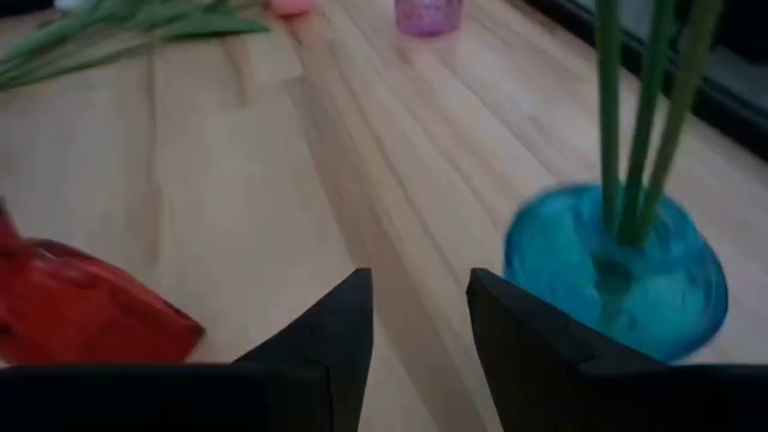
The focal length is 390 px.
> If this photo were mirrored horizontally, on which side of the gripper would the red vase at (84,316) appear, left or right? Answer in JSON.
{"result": "right"}
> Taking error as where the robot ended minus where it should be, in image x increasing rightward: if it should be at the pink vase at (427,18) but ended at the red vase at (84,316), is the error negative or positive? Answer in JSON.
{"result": "negative"}
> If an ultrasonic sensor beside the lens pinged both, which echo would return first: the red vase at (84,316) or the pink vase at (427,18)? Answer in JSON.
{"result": "the red vase"}
